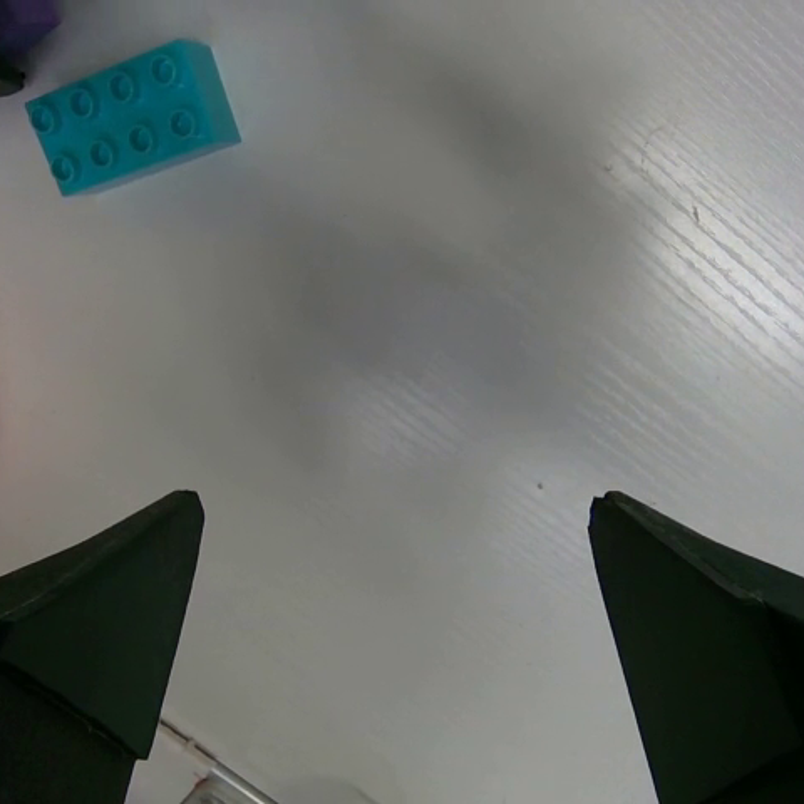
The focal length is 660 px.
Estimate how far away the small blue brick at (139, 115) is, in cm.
22.7
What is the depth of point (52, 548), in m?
0.313
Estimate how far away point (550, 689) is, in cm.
28.3
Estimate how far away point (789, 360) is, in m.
0.215
